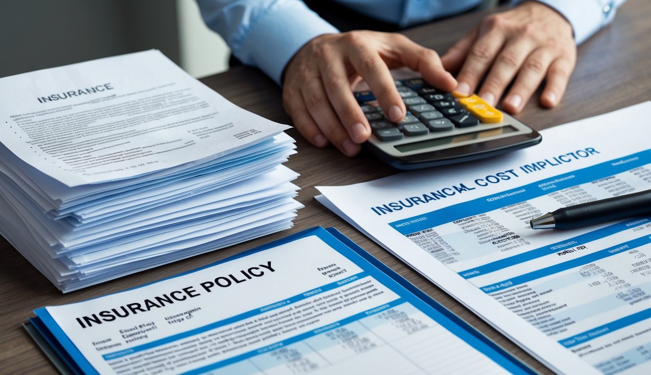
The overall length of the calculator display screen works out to 92mm.
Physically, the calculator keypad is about 107mm in length.
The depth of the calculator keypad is 812mm.
